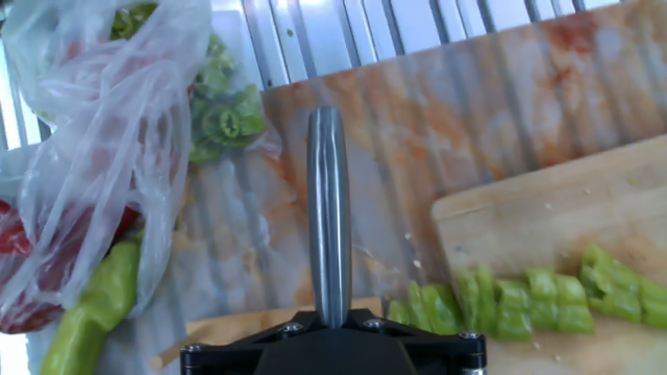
Q1. What's the depth to the spot at pixel (x=161, y=244) (inches)? Number only.
A1. 14.1

Q2. Tell me the distance from the viewpoint to the spot at pixel (x=416, y=59). Answer in inches. Number only.
A2. 16.3

Q3. Judging from the image, how far is the spot at pixel (x=145, y=75) from the spot at pixel (x=161, y=244) (inches)? Number only.
A3. 5.0

Q4. How do the spot at pixel (x=329, y=43) and the spot at pixel (x=114, y=220) compare, which is closer to the camera?
A4. spot at pixel (x=114, y=220)

